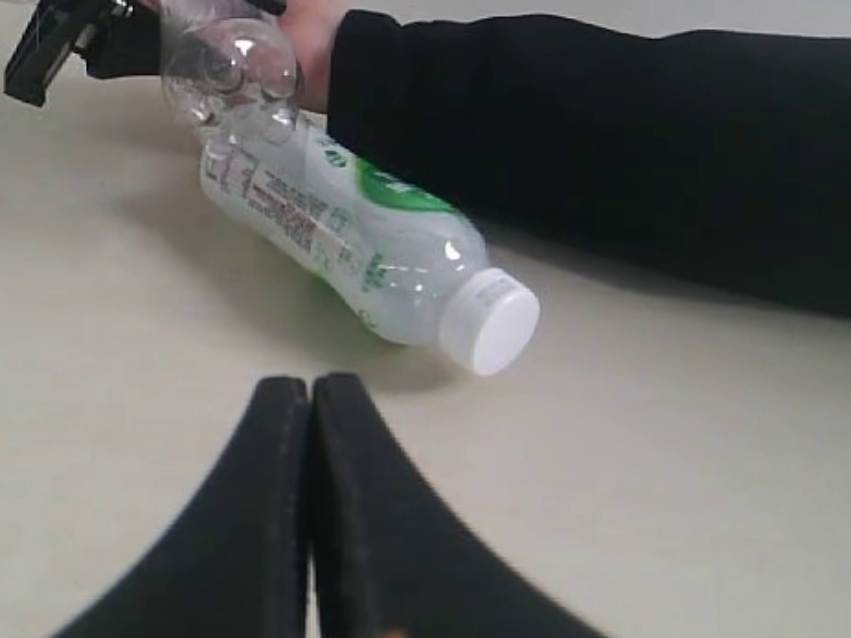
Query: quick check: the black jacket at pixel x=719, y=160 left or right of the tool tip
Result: Right.
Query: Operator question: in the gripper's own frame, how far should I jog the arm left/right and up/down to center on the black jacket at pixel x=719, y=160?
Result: Right: 18.7 centimeters, down: 5.3 centimeters.
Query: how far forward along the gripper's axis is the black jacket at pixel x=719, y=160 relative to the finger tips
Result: 27.8 centimeters.
